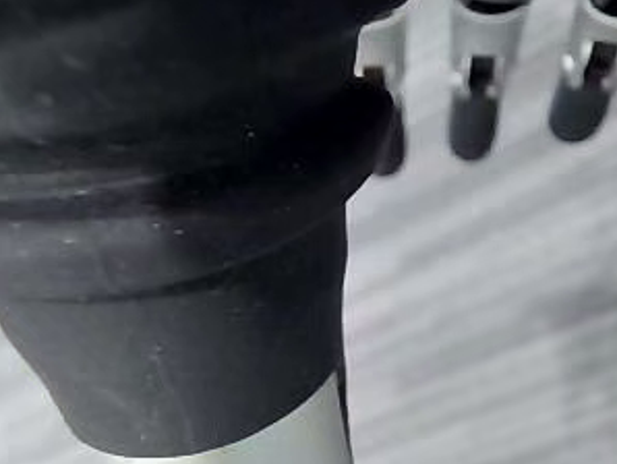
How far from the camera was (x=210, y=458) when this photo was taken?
0.220 ft

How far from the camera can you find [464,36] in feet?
0.498

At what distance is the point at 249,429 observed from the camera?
6.7cm

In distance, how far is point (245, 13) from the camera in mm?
50

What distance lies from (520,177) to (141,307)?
57.6cm

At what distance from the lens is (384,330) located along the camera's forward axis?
2.112 ft

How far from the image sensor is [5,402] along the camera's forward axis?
0.932 m

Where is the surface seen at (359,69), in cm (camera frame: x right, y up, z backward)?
(1.3, 4.1, -15.5)

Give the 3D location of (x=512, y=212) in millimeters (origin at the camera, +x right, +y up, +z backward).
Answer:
(198, 20, -587)

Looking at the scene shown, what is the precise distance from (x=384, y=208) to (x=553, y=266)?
0.191m

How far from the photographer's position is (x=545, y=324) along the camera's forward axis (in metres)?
0.556

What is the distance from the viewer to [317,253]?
64 mm

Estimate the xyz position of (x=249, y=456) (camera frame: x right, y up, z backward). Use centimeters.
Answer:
(-0.6, -2.4, -6.8)

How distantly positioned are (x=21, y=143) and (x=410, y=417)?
0.607 m

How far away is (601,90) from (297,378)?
130 millimetres

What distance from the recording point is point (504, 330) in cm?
57.6
